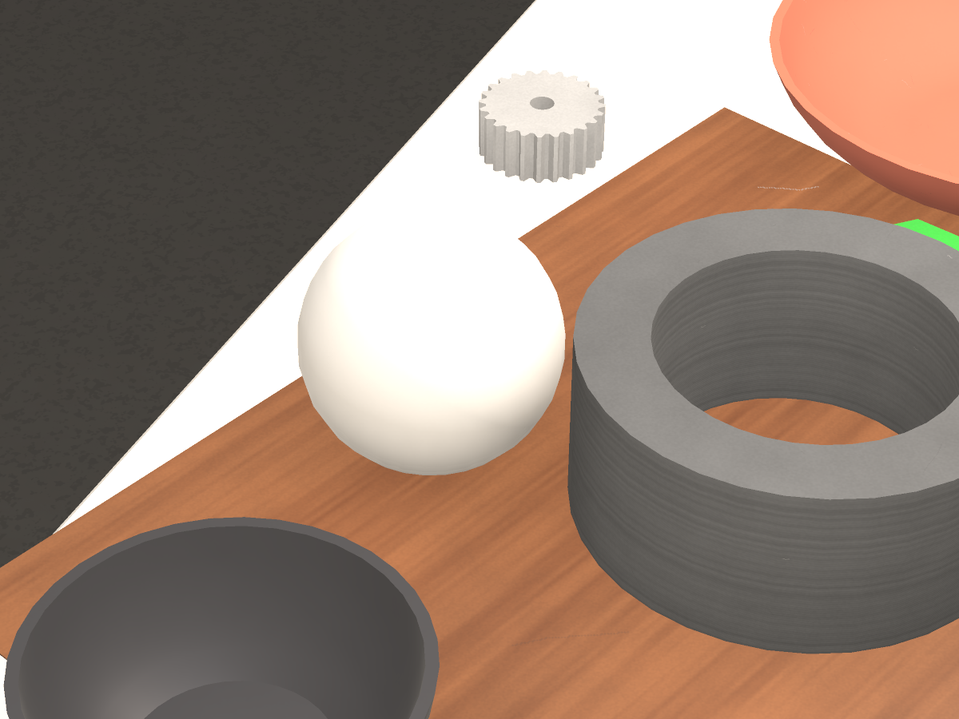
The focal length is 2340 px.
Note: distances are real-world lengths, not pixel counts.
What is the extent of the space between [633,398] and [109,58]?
6.602ft

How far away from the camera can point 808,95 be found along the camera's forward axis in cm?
70.2

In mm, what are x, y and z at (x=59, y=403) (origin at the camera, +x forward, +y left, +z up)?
(2028, 364, -38)

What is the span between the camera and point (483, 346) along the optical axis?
553 millimetres

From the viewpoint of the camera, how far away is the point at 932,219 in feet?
2.248

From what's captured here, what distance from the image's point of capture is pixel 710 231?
596 mm

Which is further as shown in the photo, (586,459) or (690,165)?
(690,165)

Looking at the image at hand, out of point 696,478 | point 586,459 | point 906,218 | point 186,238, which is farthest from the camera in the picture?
point 186,238

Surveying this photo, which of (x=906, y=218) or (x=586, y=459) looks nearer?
(x=586, y=459)

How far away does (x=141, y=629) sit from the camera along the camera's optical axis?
0.528 meters

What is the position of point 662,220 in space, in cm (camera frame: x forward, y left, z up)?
(68.4, -5.3, 4.0)

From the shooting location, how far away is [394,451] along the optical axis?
0.566 m

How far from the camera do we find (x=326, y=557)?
20.72 inches

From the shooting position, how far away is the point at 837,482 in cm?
52.0

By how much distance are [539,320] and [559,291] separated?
9.3 cm

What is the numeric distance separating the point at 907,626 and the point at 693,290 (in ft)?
0.329

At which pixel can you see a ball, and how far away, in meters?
[431, 340], 0.550 meters

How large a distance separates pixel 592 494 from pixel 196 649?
101mm
